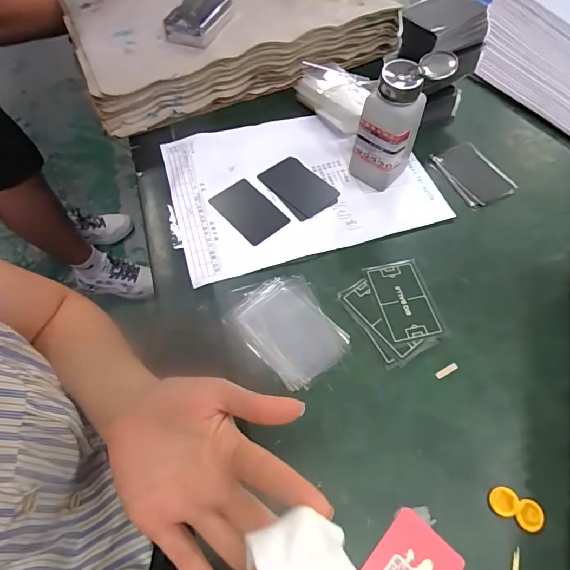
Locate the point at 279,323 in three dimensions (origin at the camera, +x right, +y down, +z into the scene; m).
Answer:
(-0.006, 0.036, 0.383)

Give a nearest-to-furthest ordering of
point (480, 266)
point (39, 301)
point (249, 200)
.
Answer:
point (39, 301)
point (480, 266)
point (249, 200)

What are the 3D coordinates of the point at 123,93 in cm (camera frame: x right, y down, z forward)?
(-18.9, -22.4, 47.5)

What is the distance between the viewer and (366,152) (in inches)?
17.42

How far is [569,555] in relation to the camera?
0.300 metres

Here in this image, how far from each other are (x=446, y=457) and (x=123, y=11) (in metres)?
0.642

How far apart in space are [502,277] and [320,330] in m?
0.198

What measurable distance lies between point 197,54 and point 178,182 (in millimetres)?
162

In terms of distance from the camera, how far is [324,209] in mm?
459

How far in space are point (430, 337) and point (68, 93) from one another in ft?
6.140

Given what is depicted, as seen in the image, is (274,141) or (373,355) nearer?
(373,355)

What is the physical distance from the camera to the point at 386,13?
0.539 metres

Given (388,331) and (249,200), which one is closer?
(388,331)

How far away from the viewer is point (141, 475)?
0.239 m

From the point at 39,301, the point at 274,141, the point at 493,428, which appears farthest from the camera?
the point at 274,141

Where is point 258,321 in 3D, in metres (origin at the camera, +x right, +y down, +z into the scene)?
(-0.025, 0.034, 0.382)

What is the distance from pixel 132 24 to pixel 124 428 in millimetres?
512

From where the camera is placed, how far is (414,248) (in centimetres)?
43.2

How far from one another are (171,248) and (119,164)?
4.195 feet

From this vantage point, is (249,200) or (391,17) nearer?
(249,200)

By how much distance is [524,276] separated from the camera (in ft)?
1.366

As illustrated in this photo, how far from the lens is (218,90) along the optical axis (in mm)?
522

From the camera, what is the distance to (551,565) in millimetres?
295
